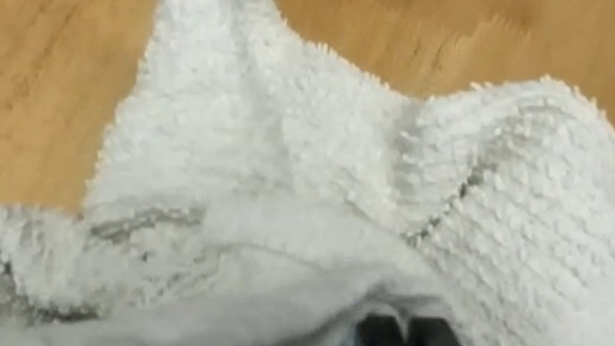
1. Give me the depth of the spot at (92, 95).
From the viewpoint of this photo, the spot at (92, 95) is 36.0 cm away.
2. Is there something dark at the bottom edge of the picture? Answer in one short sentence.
Yes, there is something dark at the bottom edge.
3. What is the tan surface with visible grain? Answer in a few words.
A wooden surface
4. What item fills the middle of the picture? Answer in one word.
Towel
5. Please tell me the depth of the spot at (23, 292) as seen from the camera.
The camera is separated from the spot at (23, 292) by 19.2 cm.
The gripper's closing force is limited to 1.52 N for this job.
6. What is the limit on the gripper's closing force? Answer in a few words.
1.52 N
